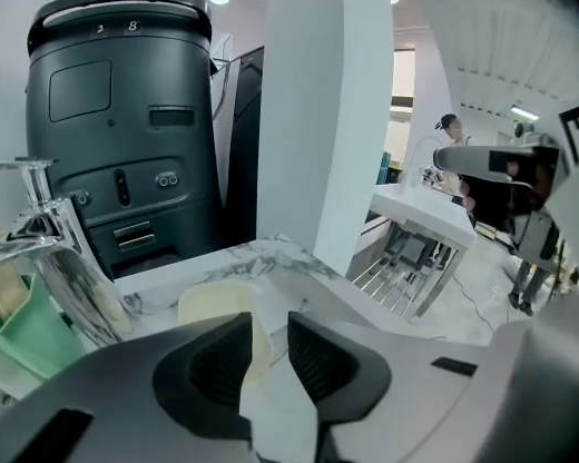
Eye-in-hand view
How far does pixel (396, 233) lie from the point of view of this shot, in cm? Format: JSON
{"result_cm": 120.5}

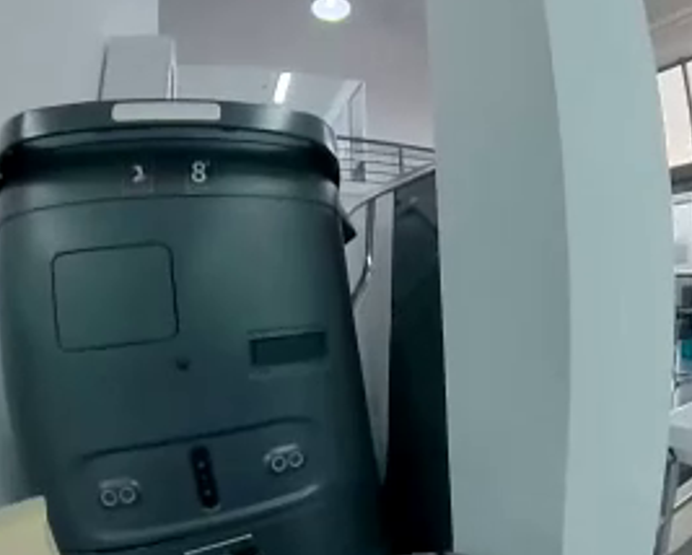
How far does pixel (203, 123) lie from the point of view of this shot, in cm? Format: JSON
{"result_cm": 49.9}

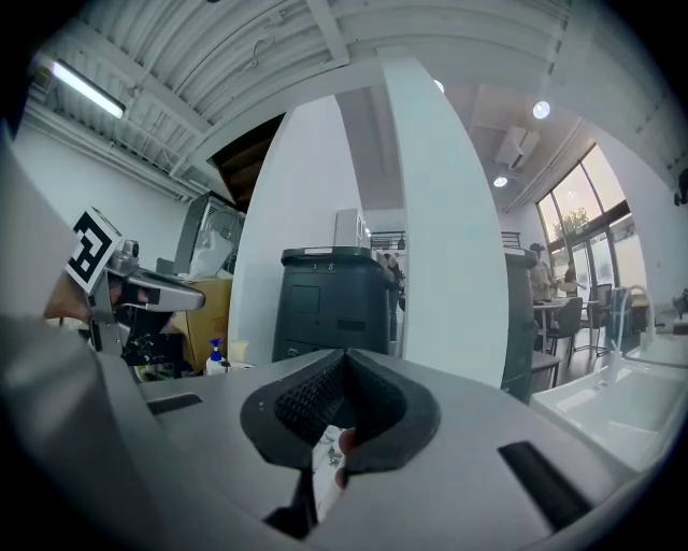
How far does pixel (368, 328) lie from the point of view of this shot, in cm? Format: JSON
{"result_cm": 64.4}

